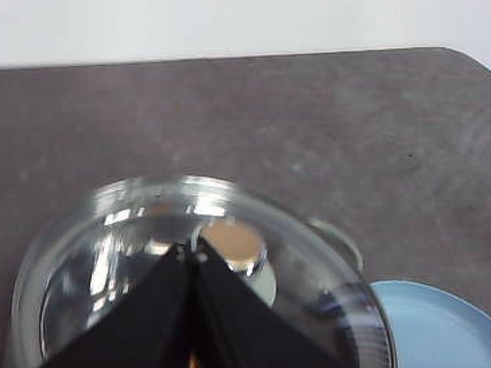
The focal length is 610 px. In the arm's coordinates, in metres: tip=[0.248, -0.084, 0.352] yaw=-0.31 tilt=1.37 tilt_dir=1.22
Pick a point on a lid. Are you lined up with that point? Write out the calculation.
Lid: at (115, 270)
Spot straight below the gripper: below the picture
Gap right in the picture ~ -0.014 m
Gap up in the picture ~ 0.231 m
Picture right, in the arm's axes = (cos(yaw), sin(yaw)) = (cos(-0.31), sin(-0.31)) = (0.952, -0.305)
Picture up, in the arm's axes = (-sin(yaw), cos(yaw)) = (0.305, 0.952)
Move = gap right * picture right + gap up * picture up = -0.014 * (0.952, -0.305) + 0.231 * (0.305, 0.952) = (0.057, 0.224) m
Target = tip + move = (0.248, -0.084) + (0.057, 0.224) = (0.305, 0.140) m
Length of the move = sqrt(0.057**2 + 0.224**2) = 0.231 m
Lined up (within 0.02 m)? 0.231 >= 0.02, so no
